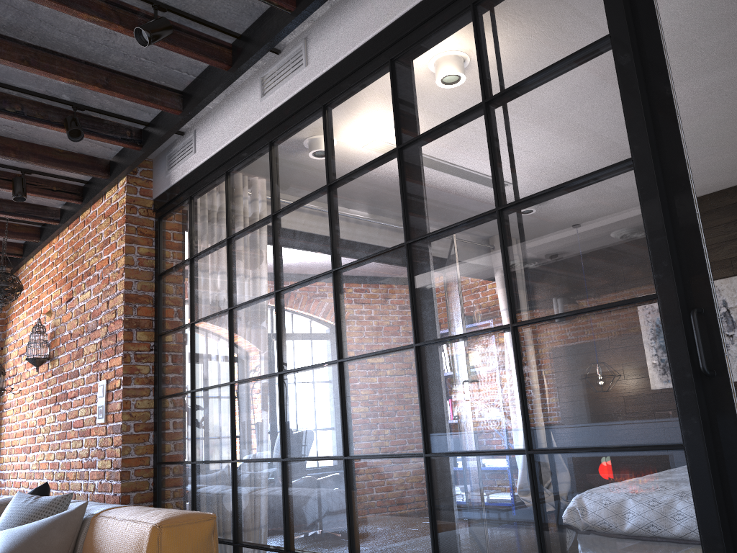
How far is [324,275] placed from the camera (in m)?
2.70

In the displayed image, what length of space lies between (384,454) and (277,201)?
1.33 m

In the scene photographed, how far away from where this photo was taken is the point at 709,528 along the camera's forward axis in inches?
58.2

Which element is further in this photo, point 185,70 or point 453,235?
point 185,70

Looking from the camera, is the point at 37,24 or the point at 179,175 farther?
the point at 179,175

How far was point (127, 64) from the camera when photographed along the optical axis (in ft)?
10.2

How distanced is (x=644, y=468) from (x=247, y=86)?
102 inches

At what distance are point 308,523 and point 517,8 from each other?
208 cm

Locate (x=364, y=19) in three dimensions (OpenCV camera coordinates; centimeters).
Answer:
(-2, -107, 262)

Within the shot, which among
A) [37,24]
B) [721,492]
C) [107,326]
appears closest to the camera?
[721,492]

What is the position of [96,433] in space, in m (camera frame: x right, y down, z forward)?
(-1.68, 0.95, 3.95)

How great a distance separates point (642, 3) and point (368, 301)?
134 cm

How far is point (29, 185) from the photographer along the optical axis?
167 inches

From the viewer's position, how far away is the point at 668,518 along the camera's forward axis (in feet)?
5.12

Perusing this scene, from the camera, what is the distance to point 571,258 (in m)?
1.83

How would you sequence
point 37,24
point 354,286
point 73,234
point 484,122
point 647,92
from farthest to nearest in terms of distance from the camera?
1. point 73,234
2. point 37,24
3. point 354,286
4. point 484,122
5. point 647,92

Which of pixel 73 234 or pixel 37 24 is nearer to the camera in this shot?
pixel 37 24

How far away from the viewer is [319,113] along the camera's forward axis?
285 cm

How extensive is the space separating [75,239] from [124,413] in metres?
1.61

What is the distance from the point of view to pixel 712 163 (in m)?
4.93

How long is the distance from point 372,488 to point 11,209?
3690 mm

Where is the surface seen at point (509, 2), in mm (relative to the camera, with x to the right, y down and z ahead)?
(463, -914, 2099)

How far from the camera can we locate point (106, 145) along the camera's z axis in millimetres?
3917
